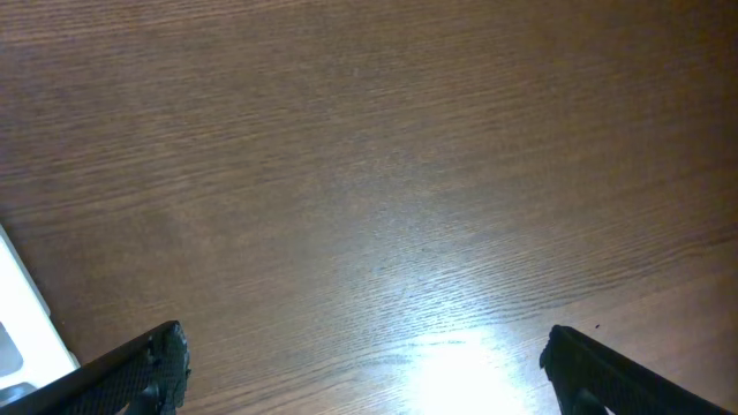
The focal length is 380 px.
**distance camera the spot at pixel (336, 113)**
9.9 in.

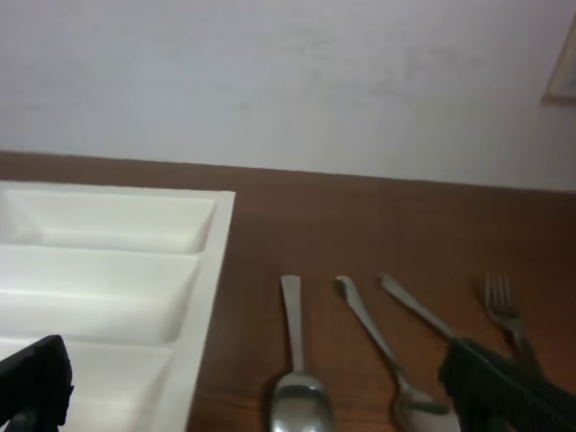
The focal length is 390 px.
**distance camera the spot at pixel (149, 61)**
21.9 in.

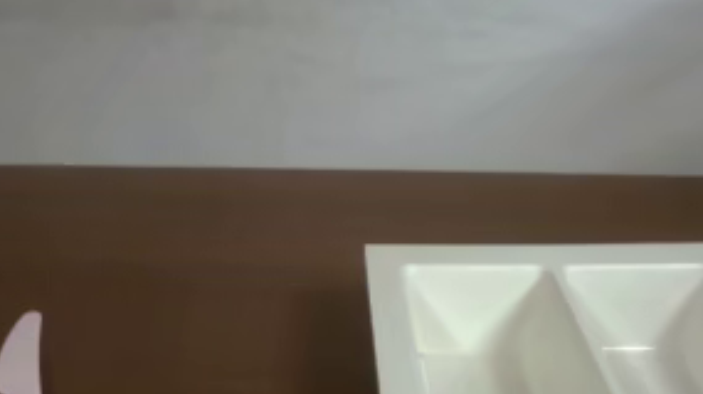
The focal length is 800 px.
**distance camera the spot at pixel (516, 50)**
23.2 in.

